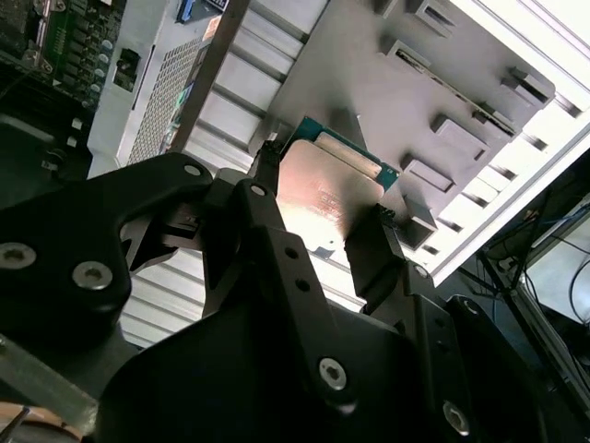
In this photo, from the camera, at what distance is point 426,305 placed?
0.319 ft

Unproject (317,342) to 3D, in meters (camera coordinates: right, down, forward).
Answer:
(0.004, 0.022, 0.066)

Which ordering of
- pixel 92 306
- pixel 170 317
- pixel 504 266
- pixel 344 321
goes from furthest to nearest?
pixel 504 266 → pixel 170 317 → pixel 344 321 → pixel 92 306

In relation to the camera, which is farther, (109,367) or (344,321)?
(344,321)

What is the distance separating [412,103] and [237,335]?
32.7 cm

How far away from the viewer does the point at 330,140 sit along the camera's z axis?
13.5 cm

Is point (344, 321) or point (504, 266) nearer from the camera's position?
point (344, 321)

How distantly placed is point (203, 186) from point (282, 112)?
10.57 inches

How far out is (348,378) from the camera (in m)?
0.06

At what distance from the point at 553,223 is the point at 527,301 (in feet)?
0.86

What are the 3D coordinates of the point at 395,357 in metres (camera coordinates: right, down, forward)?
(0.023, 0.031, 0.081)

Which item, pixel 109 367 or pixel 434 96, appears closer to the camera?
pixel 109 367

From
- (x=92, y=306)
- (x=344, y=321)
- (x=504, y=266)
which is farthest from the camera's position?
(x=504, y=266)

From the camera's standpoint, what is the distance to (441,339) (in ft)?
0.28

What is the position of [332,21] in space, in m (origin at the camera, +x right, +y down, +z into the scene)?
(0.033, -0.168, 0.309)

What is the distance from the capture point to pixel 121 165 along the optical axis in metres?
0.22

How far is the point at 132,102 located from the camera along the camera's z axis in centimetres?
18.6

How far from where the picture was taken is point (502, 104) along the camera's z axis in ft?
1.11

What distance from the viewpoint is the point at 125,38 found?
0.17 metres

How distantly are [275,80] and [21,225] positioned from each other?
0.31 metres

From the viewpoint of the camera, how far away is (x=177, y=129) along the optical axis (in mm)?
342

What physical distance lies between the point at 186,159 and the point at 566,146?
406 mm

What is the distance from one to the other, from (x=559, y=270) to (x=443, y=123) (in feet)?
4.38
